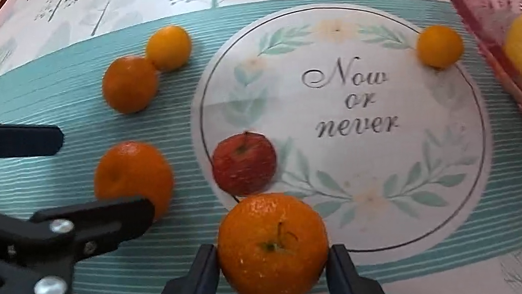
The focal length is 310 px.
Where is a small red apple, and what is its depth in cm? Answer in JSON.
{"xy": [244, 160], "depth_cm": 14.7}
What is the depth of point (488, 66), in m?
0.196
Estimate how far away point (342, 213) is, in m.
0.159
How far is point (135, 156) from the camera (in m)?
0.144
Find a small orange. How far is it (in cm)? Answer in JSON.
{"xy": [272, 239], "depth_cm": 10.3}
